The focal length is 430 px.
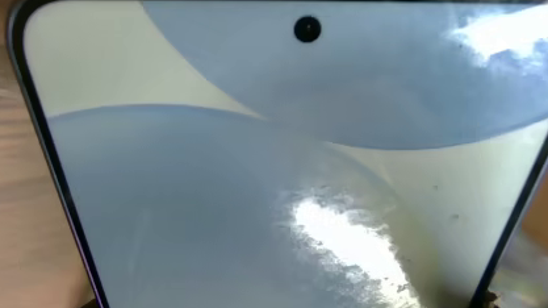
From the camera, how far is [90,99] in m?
0.060

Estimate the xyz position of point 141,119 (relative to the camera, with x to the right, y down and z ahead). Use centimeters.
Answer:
(-1.9, -0.5, 6.2)

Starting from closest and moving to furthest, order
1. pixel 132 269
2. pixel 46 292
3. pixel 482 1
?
pixel 482 1 < pixel 132 269 < pixel 46 292

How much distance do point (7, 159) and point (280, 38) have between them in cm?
15.2

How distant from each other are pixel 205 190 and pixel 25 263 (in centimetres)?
17.7

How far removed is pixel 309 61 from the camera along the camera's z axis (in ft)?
0.192

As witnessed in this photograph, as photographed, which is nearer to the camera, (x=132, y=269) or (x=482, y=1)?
(x=482, y=1)

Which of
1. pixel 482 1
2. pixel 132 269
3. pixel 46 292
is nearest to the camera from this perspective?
pixel 482 1

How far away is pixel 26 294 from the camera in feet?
0.700

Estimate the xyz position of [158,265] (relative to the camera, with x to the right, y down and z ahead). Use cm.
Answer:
(-2.1, 2.0, 7.6)

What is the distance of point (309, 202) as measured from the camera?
0.070m

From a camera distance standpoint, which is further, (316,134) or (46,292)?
(46,292)

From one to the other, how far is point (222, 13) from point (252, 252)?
0.041 metres

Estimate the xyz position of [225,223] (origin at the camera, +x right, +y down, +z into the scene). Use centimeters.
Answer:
(-0.8, 1.2, 7.2)

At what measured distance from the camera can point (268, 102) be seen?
0.200 feet

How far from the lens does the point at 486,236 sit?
7.5cm

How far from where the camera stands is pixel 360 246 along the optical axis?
2.97 inches

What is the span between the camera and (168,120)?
6.2 cm

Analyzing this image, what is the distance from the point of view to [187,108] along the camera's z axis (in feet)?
0.201

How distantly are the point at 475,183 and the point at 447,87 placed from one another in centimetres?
1.8

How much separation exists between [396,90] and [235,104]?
0.023m

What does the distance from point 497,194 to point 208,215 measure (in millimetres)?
48

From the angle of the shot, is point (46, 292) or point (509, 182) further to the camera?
point (46, 292)
